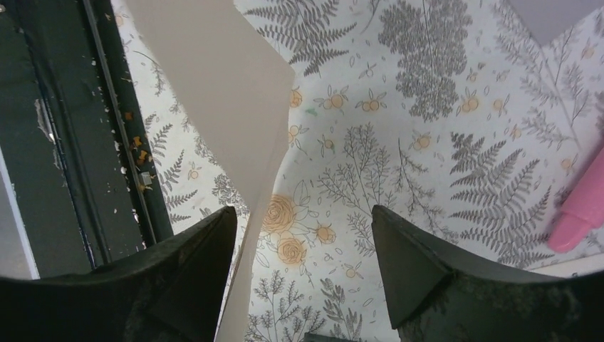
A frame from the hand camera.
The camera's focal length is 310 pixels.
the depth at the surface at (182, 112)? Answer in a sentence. The camera is separated from the surface at (182, 112) by 313 mm.
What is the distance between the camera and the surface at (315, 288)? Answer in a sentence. The distance from the camera to the surface at (315, 288) is 315 mm.
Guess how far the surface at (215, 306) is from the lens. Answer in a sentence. The estimated depth of the surface at (215, 306) from the camera is 114 mm.
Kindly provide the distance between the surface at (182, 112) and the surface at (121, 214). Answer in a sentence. The surface at (121, 214) lies at a distance from the surface at (182, 112) of about 125 mm.
